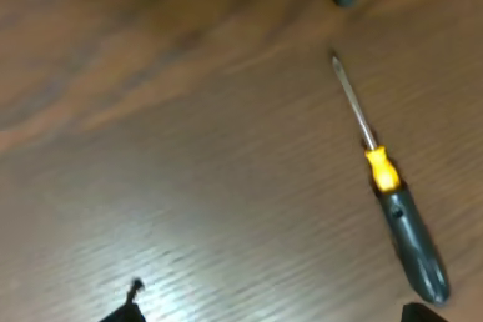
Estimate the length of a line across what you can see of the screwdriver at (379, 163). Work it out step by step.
Physical span ≈ 14.7 cm
Edges: (332, 53), (439, 303)
Span in the image = sqrt((439 - 332)^2 + (303 - 53)^2) = 272 px
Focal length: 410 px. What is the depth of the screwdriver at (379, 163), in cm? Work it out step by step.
Depth = focal length * physical span / span in the image = 410 * 14.7 / 272 = 22.2 cm
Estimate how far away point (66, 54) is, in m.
0.183
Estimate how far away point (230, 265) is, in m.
0.220
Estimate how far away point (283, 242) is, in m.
0.222
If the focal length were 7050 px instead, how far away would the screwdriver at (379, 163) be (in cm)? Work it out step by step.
Depth = focal length * physical span / span in the image = 7050 * 14.7 / 272 = 381.0 cm
